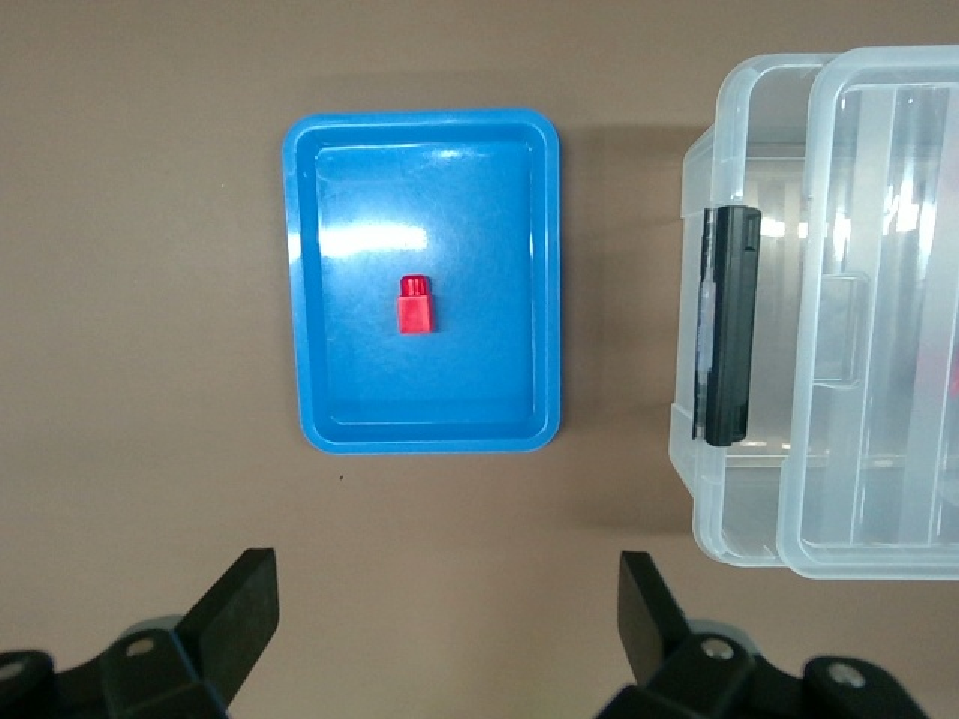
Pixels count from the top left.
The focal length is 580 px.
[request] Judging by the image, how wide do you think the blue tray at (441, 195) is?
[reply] Approximately 0.264 m
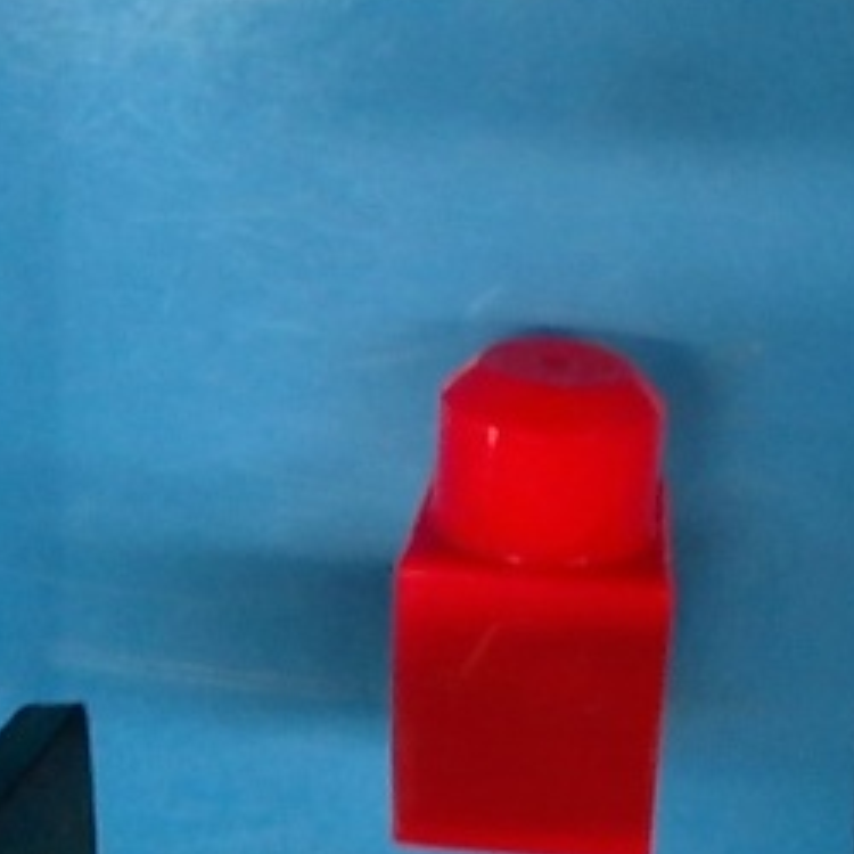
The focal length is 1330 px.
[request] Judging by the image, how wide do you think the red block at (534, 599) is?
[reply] Approximately 0.031 m
